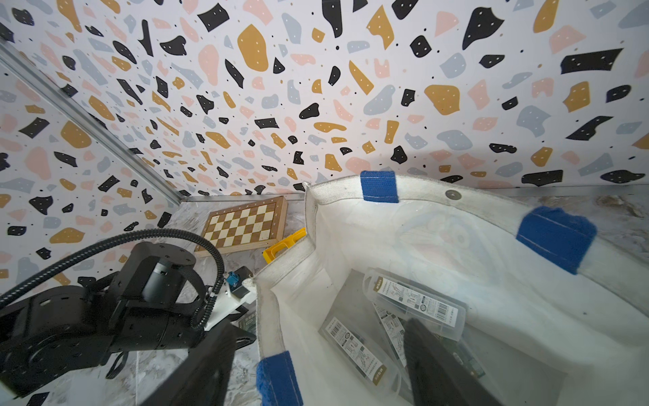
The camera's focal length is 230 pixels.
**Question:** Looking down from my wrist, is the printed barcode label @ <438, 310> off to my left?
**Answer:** Nope

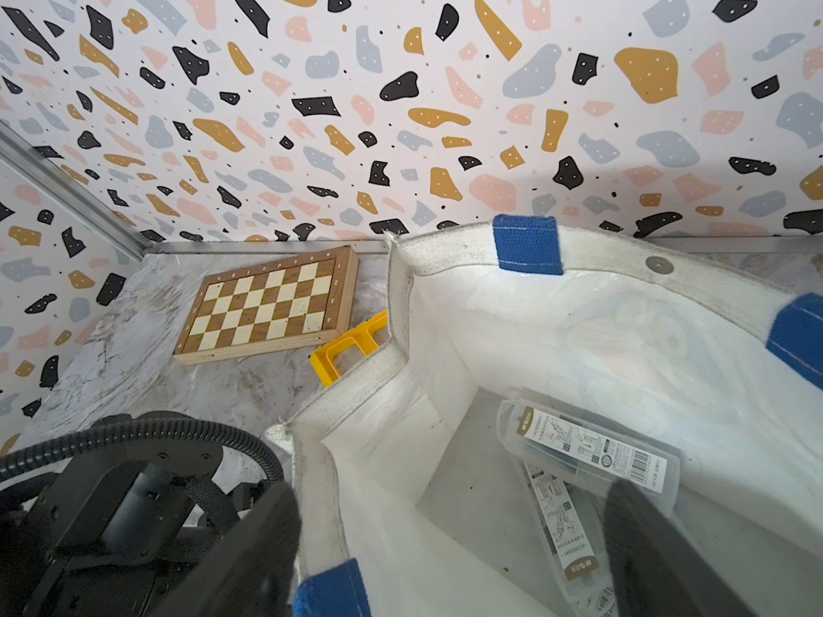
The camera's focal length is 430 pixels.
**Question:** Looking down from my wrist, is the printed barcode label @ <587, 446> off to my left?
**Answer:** Nope

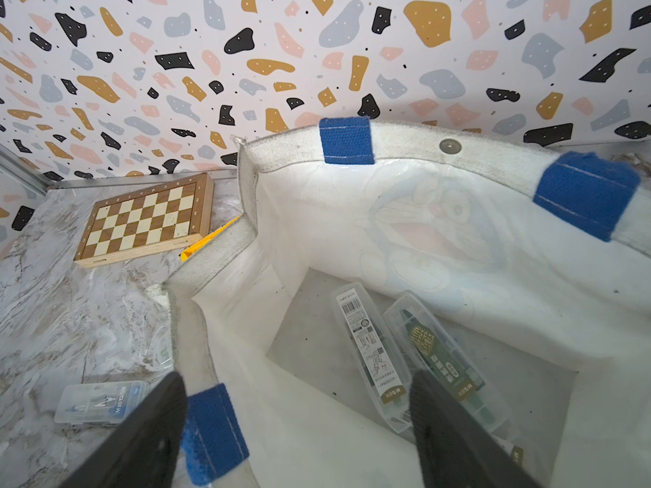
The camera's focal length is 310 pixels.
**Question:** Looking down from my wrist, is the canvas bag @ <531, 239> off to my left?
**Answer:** Nope

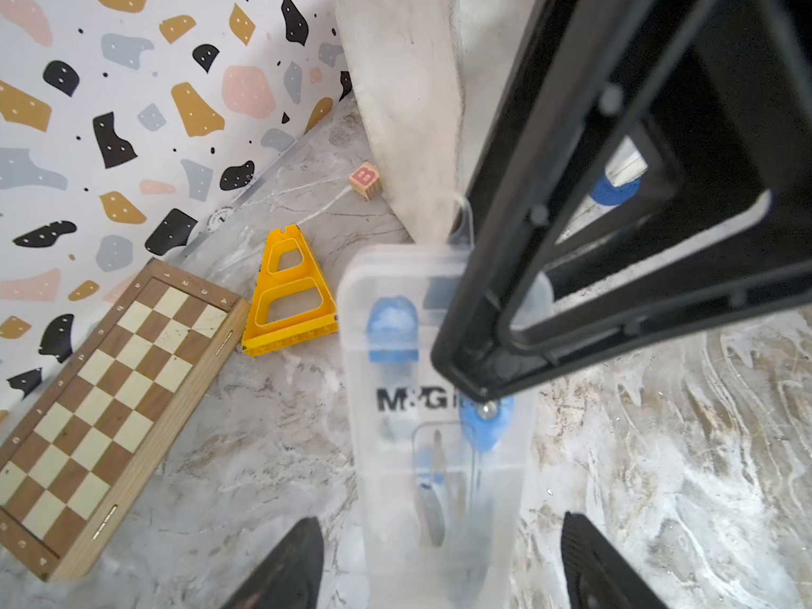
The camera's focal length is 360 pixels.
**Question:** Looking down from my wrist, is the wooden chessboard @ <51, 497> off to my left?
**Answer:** Yep

